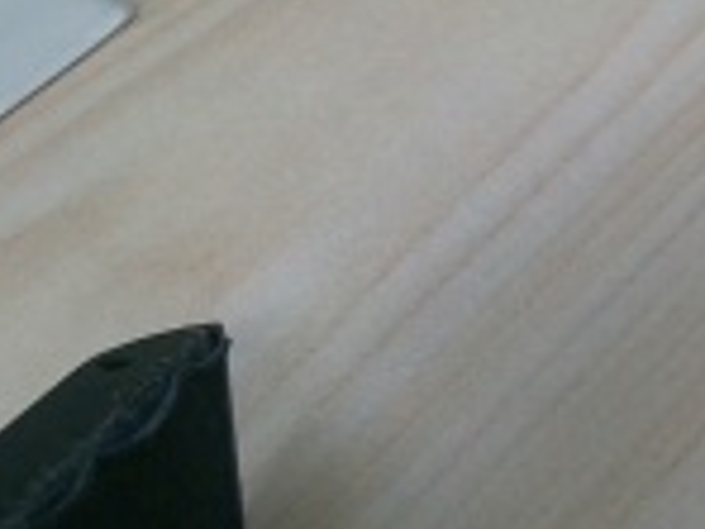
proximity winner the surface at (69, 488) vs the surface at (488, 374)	The surface at (69, 488)
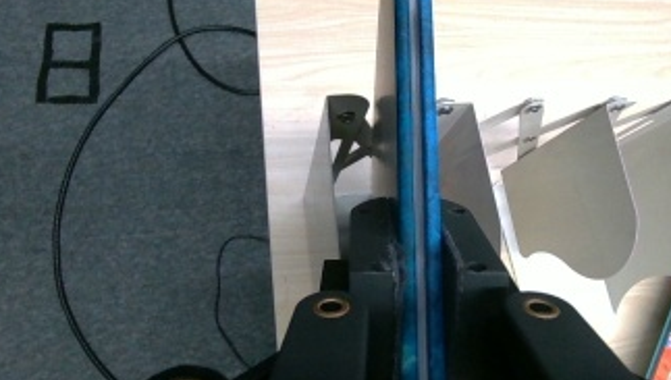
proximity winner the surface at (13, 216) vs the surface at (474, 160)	The surface at (474, 160)
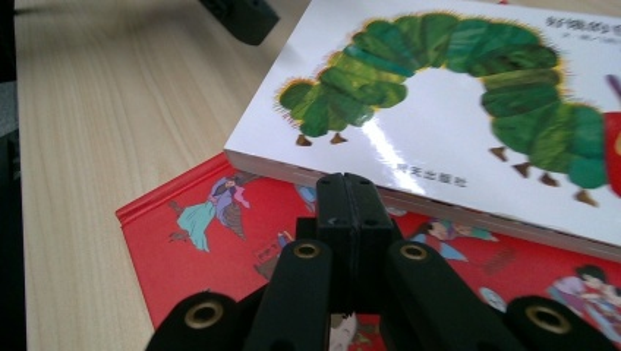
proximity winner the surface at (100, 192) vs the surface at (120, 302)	The surface at (120, 302)
